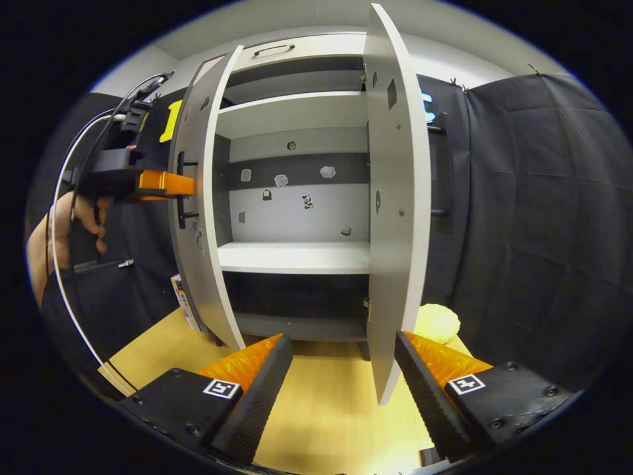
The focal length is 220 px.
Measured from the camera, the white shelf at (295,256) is 52.2 centimeters away.
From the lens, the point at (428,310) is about 56.7 centimeters away.
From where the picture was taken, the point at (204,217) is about 24.5 centimeters away.
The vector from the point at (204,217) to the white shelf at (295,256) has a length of 30.4 centimeters.
